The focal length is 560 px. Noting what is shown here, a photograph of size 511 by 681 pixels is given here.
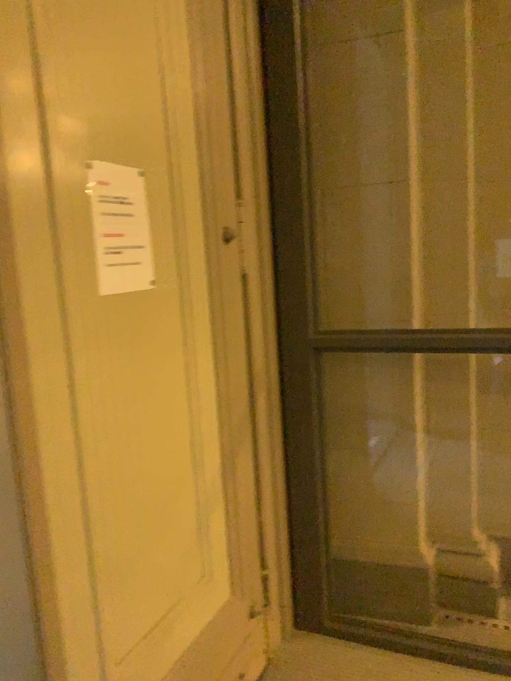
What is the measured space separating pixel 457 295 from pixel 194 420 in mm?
1176

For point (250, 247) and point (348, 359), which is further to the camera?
point (348, 359)

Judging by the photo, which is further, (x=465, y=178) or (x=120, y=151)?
(x=465, y=178)

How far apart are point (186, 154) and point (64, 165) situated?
1.80 feet

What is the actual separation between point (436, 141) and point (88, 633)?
202cm

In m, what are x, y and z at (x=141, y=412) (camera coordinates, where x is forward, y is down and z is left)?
(1.45, 0.20, 0.29)

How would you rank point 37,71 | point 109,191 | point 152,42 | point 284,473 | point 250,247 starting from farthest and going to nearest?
point 284,473 > point 250,247 > point 152,42 > point 109,191 > point 37,71

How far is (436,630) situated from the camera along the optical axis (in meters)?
2.14

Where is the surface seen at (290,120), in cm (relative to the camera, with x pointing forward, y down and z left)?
(195, -74, -12)

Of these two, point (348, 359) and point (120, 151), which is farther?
point (348, 359)

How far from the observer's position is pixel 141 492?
1447 mm

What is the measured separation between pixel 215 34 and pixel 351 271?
3.07 feet

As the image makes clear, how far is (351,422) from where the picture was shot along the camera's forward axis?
7.30 feet

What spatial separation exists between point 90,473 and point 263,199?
115 cm

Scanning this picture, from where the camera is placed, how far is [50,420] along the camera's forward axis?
44.4 inches

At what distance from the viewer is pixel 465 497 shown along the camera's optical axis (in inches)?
90.0

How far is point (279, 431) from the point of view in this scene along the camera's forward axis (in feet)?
6.91

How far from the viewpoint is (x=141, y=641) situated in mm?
1434

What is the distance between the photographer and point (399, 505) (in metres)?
2.25

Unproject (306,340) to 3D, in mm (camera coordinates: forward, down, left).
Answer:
(2105, 28, -193)

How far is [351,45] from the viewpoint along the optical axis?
2031 millimetres

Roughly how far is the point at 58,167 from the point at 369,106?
4.30ft

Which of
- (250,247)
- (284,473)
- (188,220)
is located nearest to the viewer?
(188,220)
